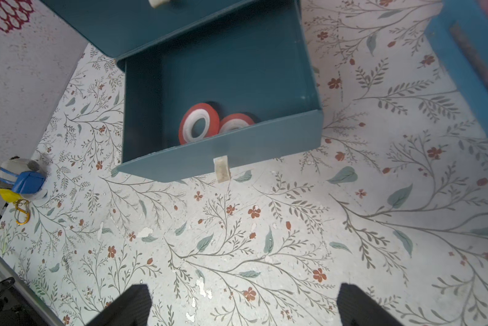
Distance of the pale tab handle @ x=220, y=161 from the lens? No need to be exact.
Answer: The pale tab handle @ x=220, y=161 sits about 192 mm away.
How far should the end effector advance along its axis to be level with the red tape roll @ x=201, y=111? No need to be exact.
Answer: The red tape roll @ x=201, y=111: 176 mm.
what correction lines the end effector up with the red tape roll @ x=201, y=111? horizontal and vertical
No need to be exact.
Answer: Approximately 49 mm to the left and 49 mm up.
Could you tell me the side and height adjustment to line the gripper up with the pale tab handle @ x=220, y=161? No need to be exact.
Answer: Translate 23 mm to the left and 17 mm up.
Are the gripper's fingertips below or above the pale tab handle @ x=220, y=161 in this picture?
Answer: In the picture, the gripper's fingertips are below the pale tab handle @ x=220, y=161.
